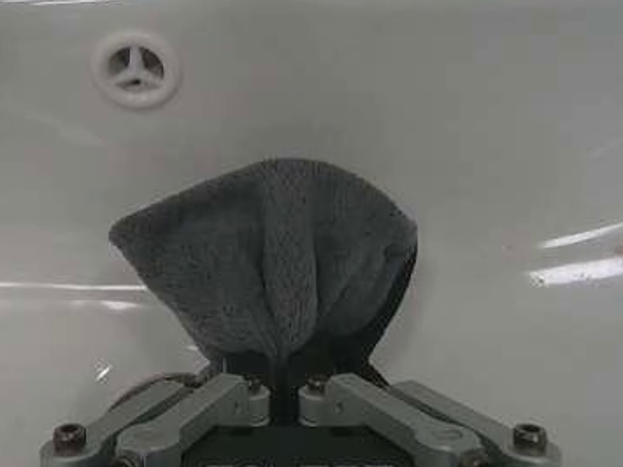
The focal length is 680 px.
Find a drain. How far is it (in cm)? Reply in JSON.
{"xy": [137, 72], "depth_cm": 21.0}
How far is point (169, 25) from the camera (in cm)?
20.7
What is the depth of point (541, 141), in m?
0.22
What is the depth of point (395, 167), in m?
0.22
